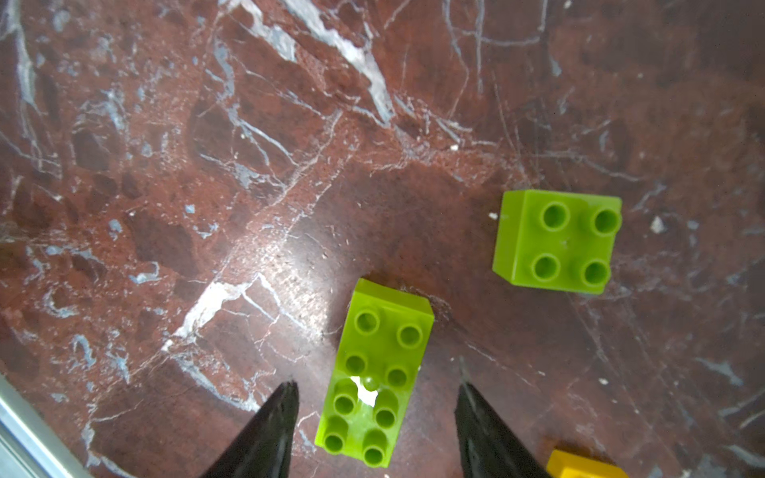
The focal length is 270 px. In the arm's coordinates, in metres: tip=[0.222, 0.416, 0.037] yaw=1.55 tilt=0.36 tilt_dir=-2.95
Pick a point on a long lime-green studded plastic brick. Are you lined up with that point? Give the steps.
Long lime-green studded plastic brick: at (374, 381)
Going straight down, the gripper lands at: (378, 377)
Error right in the picture ≈ -0.001 m
Error up in the picture ≈ -0.002 m
Picture right, in the arm's axes = (cos(yaw), sin(yaw)) = (cos(1.55), sin(1.55)) = (0.021, 1.000)
Picture up, in the arm's axes = (-sin(yaw), cos(yaw)) = (-1.000, 0.021)
Move = error right * picture right + error up * picture up = -0.001 * (0.021, 1.000) + (-0.002) * (-1.000, 0.021) = (0.002, -0.001) m
Goal = tip + move = (0.222, 0.416) + (0.002, -0.001) = (0.224, 0.415) m
Length of the move = sqrt(0.002^2 + (-0.001)^2) = 0.002 m
Lined up (within 0.02 m)? 0.002 < 0.02, so yes
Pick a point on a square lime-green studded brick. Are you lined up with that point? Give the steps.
Square lime-green studded brick: at (554, 241)
Going straight down, the gripper lands at: (378, 377)
Error right in the picture ≈ 0.061 m
Error up in the picture ≈ 0.050 m
Picture right, in the arm's axes = (cos(yaw), sin(yaw)) = (cos(1.55), sin(1.55)) = (0.021, 1.000)
Picture up, in the arm's axes = (-sin(yaw), cos(yaw)) = (-1.000, 0.021)
Move = error right * picture right + error up * picture up = 0.061 * (0.021, 1.000) + 0.050 * (-1.000, 0.021) = (-0.049, 0.062) m
Goal = tip + move = (0.222, 0.416) + (-0.049, 0.062) = (0.173, 0.478) m
Length of the move = sqrt((-0.049)^2 + 0.062^2) = 0.079 m
Lined up (within 0.02 m)? 0.079 >= 0.02, so no
